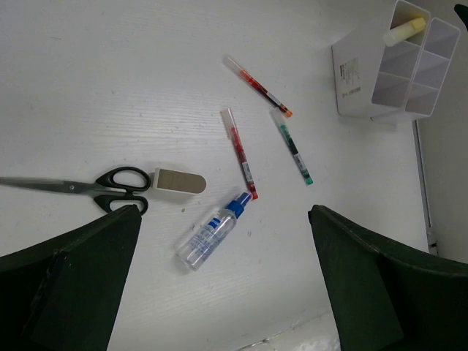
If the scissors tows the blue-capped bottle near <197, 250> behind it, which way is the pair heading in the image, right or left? left
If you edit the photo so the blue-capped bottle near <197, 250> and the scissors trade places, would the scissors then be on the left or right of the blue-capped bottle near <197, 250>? right
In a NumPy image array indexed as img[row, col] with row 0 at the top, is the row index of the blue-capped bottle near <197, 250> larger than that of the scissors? yes
